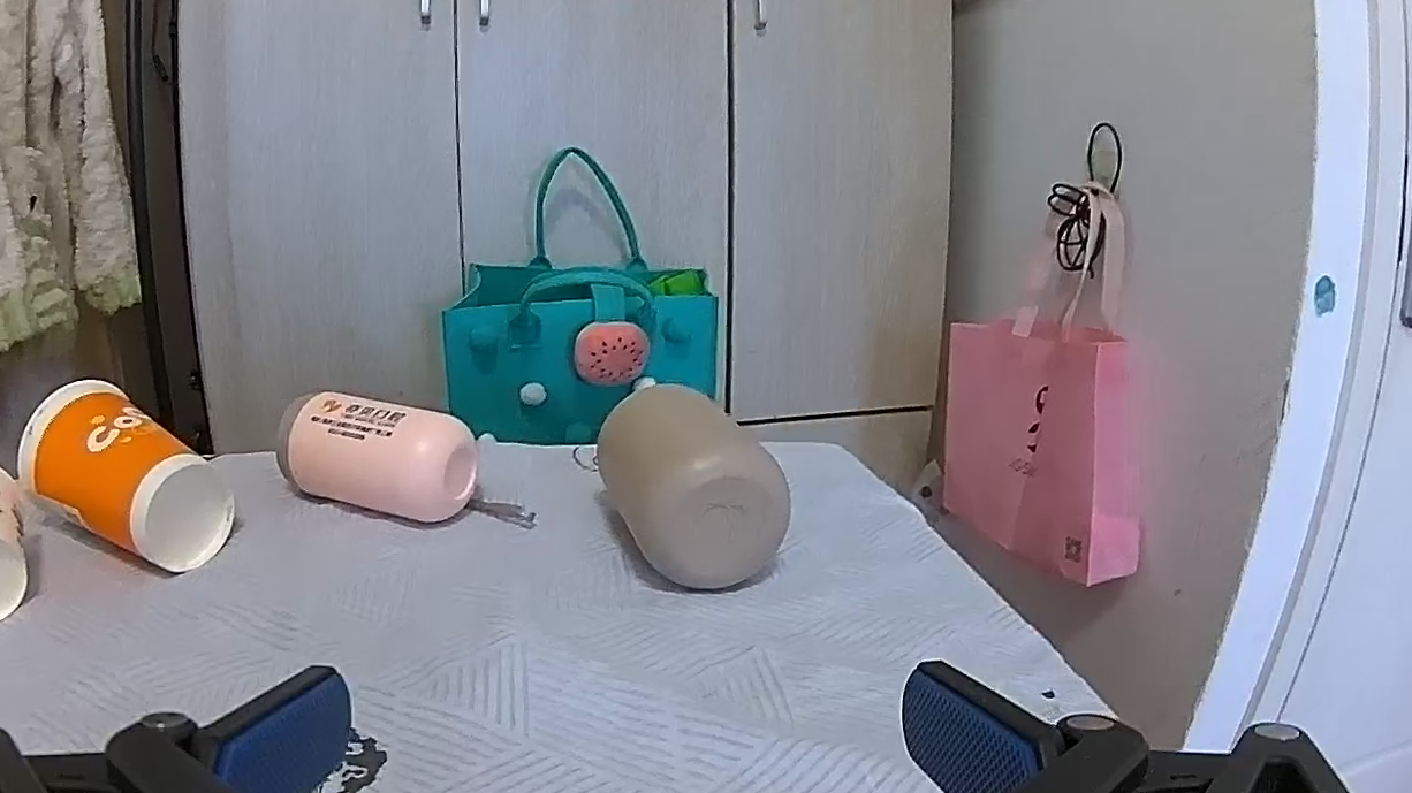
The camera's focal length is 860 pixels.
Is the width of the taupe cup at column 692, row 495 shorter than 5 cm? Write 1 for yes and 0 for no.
0
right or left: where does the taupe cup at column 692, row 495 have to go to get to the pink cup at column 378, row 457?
left
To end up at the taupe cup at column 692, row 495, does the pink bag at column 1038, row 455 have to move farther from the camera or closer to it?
closer
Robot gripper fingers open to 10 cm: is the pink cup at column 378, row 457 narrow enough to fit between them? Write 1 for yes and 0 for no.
1
